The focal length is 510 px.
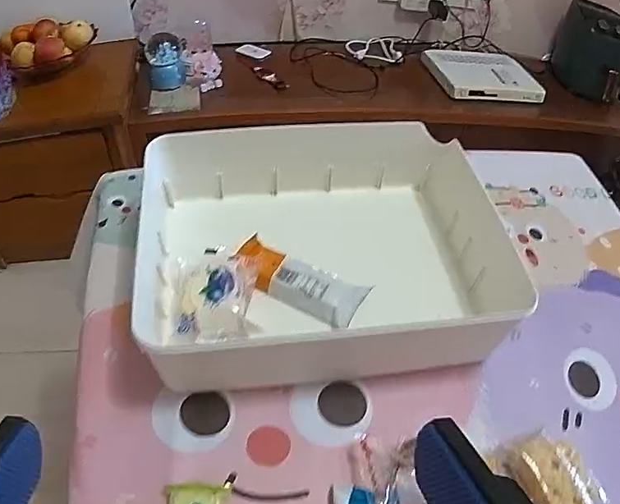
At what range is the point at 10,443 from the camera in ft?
0.276

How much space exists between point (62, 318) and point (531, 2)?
5.640 ft

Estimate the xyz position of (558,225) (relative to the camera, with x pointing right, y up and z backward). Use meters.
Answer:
(0.299, 0.035, -0.555)

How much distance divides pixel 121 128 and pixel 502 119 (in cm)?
97.1

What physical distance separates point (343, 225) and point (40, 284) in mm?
1028

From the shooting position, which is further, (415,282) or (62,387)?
(62,387)

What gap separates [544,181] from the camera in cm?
60.7

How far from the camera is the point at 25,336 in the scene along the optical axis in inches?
43.57

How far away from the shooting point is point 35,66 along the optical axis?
100.2cm

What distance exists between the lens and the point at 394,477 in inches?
12.97

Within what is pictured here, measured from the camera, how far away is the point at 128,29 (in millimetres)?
1213

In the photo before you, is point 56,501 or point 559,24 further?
point 559,24

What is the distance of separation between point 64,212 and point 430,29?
121.3 cm

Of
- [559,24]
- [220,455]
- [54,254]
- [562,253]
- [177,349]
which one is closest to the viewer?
[177,349]

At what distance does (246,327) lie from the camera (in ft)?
1.373

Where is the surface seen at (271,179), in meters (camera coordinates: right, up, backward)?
(-0.039, 0.076, -0.525)

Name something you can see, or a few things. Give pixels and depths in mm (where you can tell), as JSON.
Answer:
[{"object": "white bin", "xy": [331, 364], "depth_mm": 371}, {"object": "clear packet", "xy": [213, 298]}, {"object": "orange-white bar", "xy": [298, 286], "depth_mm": 440}]

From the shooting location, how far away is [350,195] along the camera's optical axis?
0.548 m
